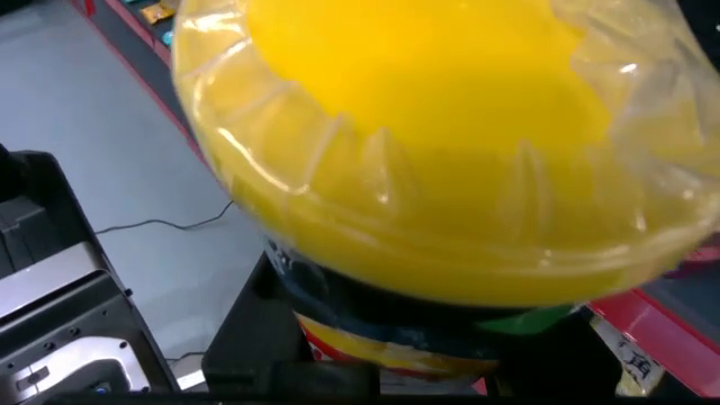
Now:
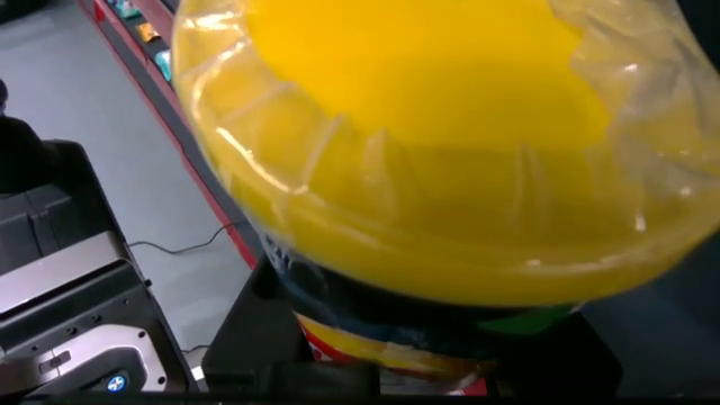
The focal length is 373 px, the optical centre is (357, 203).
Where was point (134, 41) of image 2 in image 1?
[139, 23]
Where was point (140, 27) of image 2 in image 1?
[144, 11]
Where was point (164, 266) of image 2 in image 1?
[177, 240]
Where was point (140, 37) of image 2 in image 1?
[145, 20]
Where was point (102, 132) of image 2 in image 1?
[103, 120]
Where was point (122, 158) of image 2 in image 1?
[125, 143]
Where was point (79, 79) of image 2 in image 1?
[74, 71]
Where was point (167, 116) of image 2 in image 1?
[168, 101]
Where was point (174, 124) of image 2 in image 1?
[177, 108]
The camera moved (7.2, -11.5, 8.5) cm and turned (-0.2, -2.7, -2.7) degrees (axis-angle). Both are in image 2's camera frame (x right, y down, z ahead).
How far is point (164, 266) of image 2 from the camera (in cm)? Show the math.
Same point in image 1: (177, 240)
Lens distortion: small
Without the rotation = (177, 240) rotated by (0.2, 2.7, 2.7) degrees = (197, 230)
Parallax in y = 230 - 266 = -36 px
Pixels from centre = 230 - 203 = 27 px
Depth = (focal length · move down - pixels from centre · move ahead) / parallax = (373 · (-11.5) - 27 · 8.5) / (-36) = (-4289.5 - 229.5) / (-36) = -4519 / (-36) = 125.5 cm
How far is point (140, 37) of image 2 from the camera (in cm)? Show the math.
Same point in image 1: (145, 20)
Lens distortion: small
Without the rotation = (145, 20) rotated by (0.2, 2.7, 2.7) degrees = (176, 14)
Parallax in x = 176 - 140 = 36 px
Pixels from centre = 176 - 357 = -181 px
Depth = (focal length · move right - pixels from centre · move ahead) / parallax = (373 · 7.2 - (-181) · 8.5) / 36 = (2685.6 - (-1538.5)) / 36 = 4224.1 / 36 = 117.3 cm
